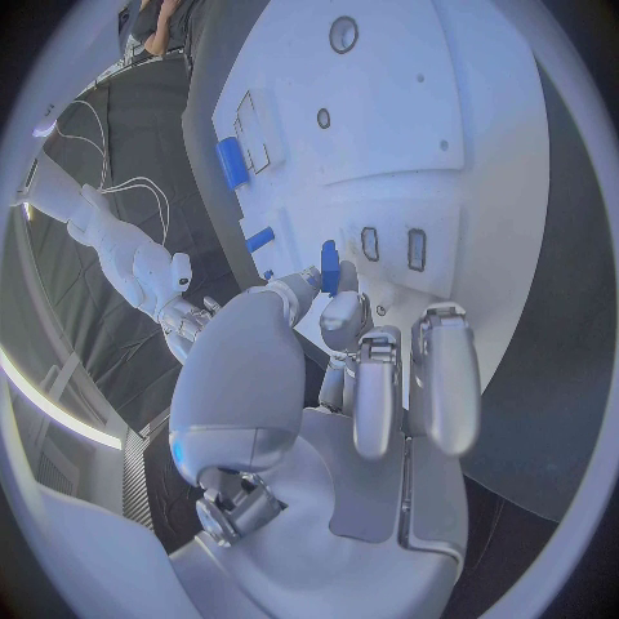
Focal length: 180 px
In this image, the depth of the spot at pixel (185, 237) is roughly 764 mm.
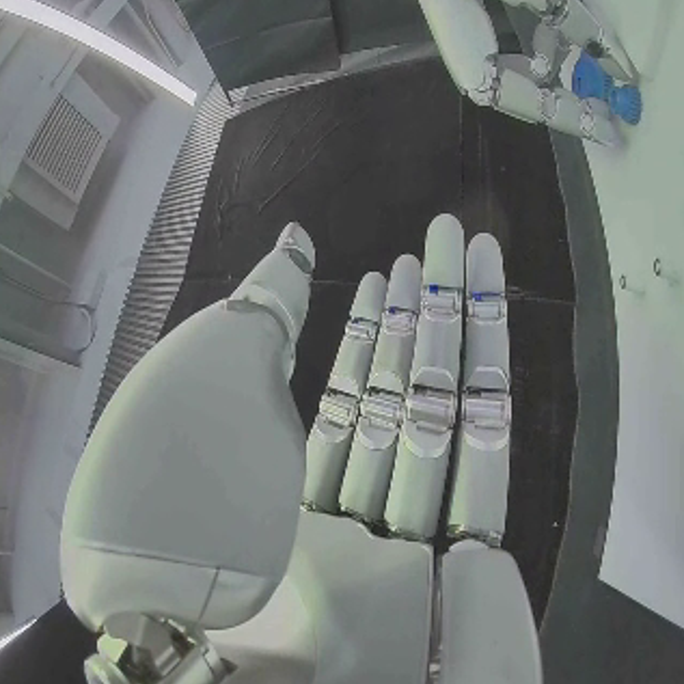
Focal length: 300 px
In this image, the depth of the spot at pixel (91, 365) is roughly 1203 mm.
